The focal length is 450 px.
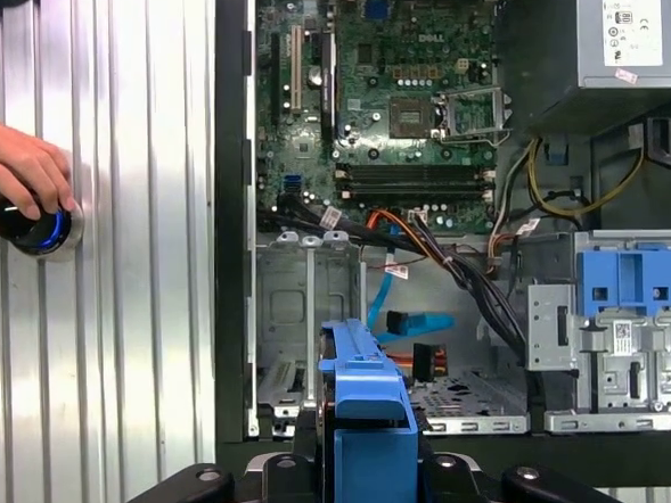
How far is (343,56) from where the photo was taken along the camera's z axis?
467 mm

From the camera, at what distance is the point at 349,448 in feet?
0.371

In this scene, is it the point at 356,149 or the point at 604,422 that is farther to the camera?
the point at 356,149

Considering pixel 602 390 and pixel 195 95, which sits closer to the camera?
pixel 602 390

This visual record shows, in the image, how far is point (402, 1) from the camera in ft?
1.526

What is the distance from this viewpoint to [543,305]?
0.317 meters

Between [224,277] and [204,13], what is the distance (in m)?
0.340

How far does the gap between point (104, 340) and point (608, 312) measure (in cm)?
46.4

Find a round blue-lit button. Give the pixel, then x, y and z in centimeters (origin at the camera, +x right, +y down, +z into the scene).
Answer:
(35, 224), at (-28.7, -2.6, 42.5)

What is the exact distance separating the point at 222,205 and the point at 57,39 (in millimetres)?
349

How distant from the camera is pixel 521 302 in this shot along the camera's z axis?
0.379 meters

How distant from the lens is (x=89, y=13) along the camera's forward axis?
483 mm

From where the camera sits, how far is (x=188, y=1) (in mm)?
486

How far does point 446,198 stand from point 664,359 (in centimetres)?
22.7

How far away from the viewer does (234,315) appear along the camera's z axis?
29.8 cm

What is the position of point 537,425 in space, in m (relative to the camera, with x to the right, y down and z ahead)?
(0.138, 0.119, 0.308)

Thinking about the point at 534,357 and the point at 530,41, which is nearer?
the point at 534,357

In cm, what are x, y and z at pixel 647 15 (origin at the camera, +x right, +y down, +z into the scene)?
(22.6, -17.1, 33.1)
